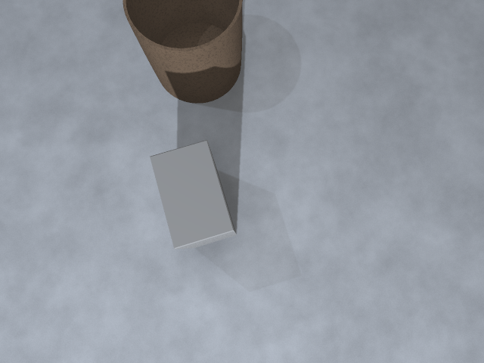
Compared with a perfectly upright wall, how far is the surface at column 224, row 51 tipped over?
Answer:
~0°
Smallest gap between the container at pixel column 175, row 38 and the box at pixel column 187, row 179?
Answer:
~81 millimetres
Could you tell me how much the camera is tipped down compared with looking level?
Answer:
~80°
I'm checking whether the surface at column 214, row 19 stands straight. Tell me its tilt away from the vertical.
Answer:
~1°
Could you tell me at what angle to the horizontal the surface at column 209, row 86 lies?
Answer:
~89°
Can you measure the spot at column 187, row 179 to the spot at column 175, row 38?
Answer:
~226 millimetres
